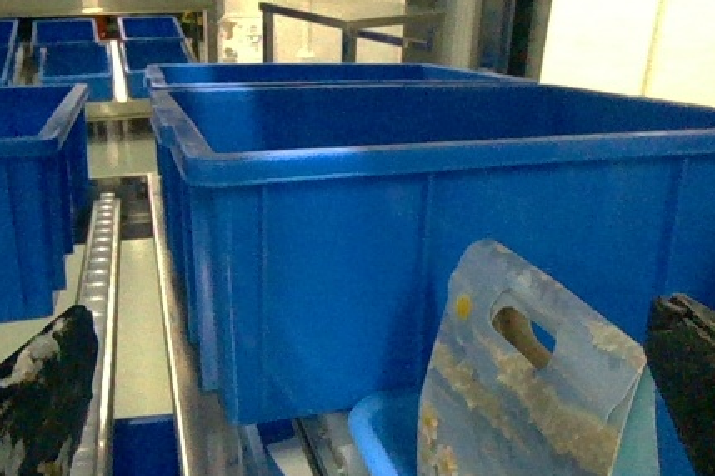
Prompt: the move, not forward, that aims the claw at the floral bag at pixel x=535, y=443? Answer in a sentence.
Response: Relative to where the gripper currently aims, the floral bag at pixel x=535, y=443 lies 7.6 centimetres to the right and 15.7 centimetres down.

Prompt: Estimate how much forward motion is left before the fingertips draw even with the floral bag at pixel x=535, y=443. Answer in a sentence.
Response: The axial distance from the jaws to the floral bag at pixel x=535, y=443 is 9.6 centimetres.

